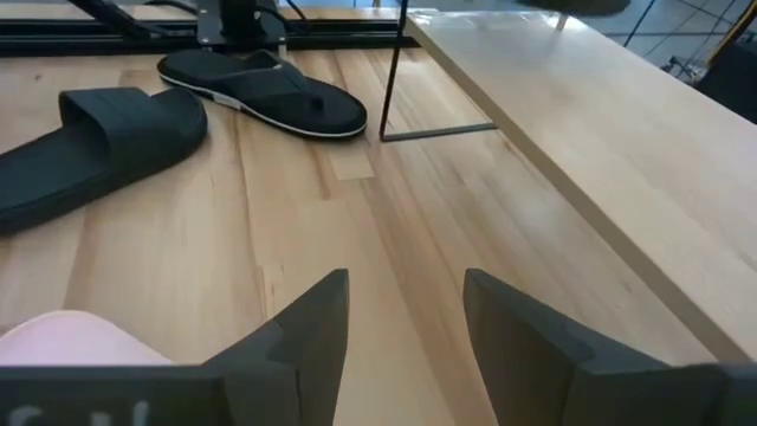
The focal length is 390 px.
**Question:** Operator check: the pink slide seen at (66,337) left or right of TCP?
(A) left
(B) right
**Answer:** A

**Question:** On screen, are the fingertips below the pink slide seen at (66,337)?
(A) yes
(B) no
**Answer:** B

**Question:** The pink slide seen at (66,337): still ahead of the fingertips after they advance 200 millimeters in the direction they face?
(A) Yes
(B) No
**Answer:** B

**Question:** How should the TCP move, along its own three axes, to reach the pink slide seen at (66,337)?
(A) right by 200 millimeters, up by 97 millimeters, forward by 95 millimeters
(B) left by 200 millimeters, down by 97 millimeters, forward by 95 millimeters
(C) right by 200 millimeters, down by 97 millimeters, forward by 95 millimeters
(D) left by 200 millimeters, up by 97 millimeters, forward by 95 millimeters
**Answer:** B

